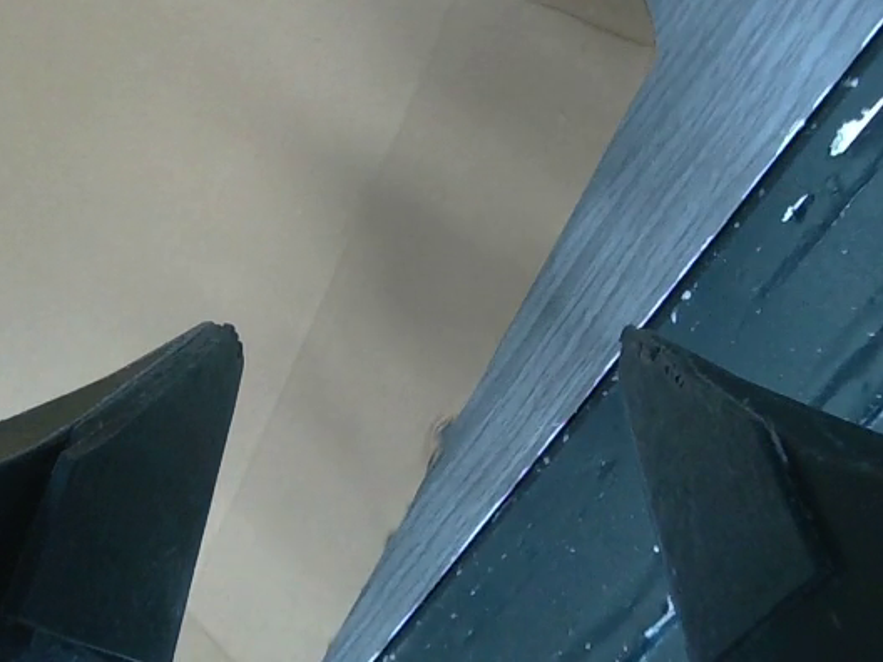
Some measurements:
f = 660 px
(1) Give the horizontal offset in the image from the fingertips to the cardboard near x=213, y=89.
A: left: 0.073 metres
B: right: 0.073 metres
Solution: A
(2) How far into the scene is the cardboard, counting from the camera?
A: 0.434 metres
B: 0.219 metres
Solution: B
